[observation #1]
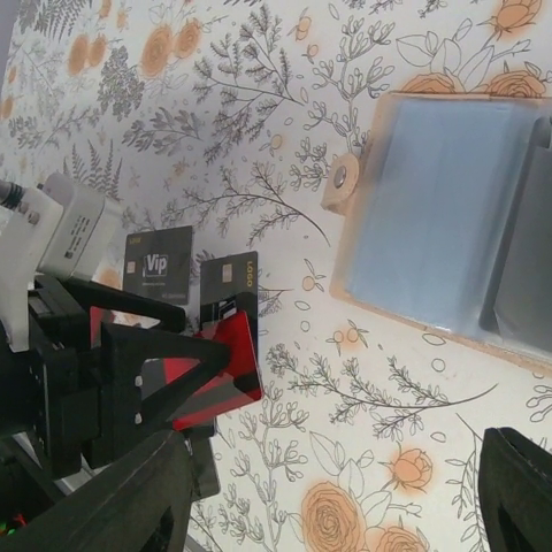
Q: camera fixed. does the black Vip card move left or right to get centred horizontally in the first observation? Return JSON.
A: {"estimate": "right"}
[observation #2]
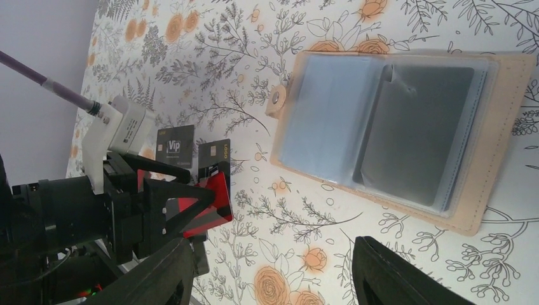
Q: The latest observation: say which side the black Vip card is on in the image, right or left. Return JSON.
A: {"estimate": "left"}
